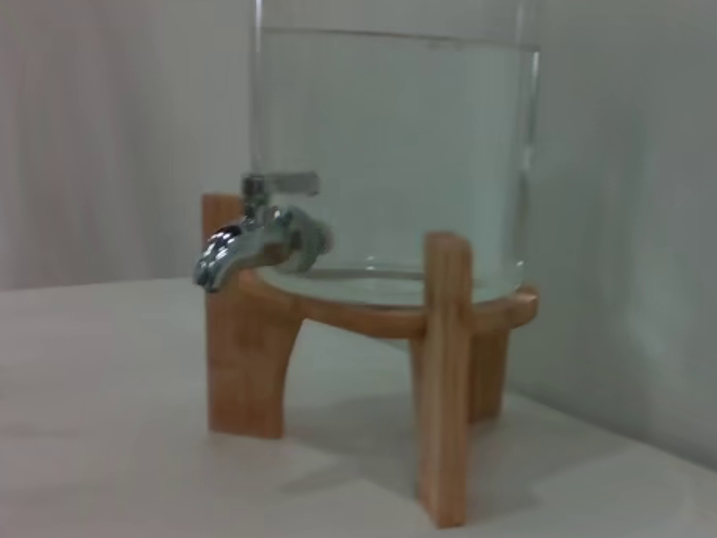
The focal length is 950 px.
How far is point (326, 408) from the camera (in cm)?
62.6
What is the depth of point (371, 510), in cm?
48.1
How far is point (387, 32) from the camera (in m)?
0.44
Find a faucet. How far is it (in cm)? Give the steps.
Pixel: (257, 235)
Edges: (245, 176), (264, 267)
Span in pixels = √((264 − 245)² + (267 − 176)²) = 93 px
Physical span ≈ 4.3 cm
Depth = focal length × physical span / span in pixels = 950 × 4.3 / 93 = 43.9 cm
